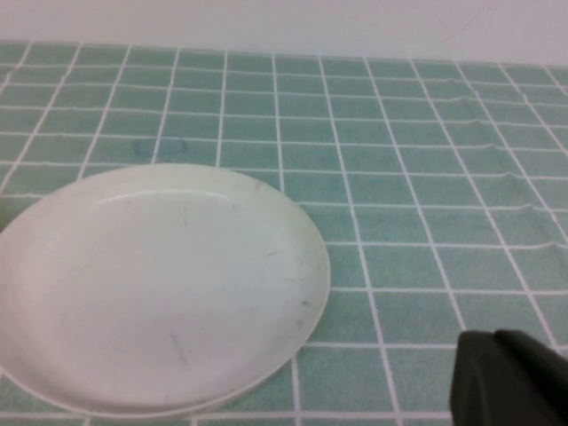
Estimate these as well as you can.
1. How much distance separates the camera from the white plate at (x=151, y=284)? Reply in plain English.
The white plate at (x=151, y=284) lies at roughly 12.2 inches from the camera.
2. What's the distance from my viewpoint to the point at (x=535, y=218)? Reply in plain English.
In camera coordinates, the point at (x=535, y=218) has a depth of 15.2 inches.
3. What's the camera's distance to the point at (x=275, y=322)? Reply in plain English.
The point at (x=275, y=322) has a depth from the camera of 11.7 inches.
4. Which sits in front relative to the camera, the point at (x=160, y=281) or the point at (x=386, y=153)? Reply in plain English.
Of the point at (x=160, y=281) and the point at (x=386, y=153), the camera is closer to the point at (x=160, y=281).
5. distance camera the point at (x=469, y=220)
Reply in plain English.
The photo places the point at (x=469, y=220) at a depth of 14.9 inches.
